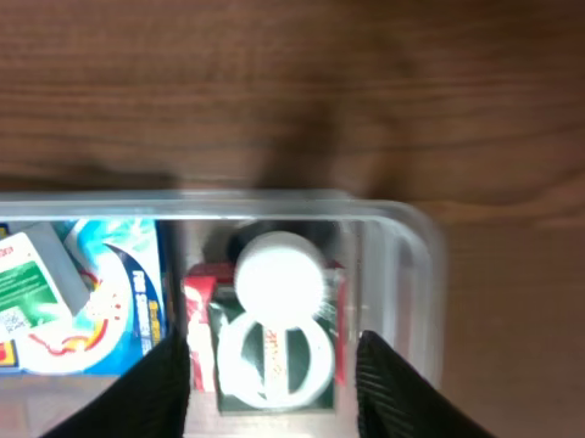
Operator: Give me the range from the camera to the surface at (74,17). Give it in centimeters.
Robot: 22.0 cm.
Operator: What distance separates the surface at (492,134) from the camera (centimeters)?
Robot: 23.8 cm.
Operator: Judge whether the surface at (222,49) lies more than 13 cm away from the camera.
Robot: Yes.
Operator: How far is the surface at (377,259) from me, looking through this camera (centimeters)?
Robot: 25.2 cm.
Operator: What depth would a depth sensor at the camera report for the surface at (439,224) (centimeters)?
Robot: 25.0 cm.
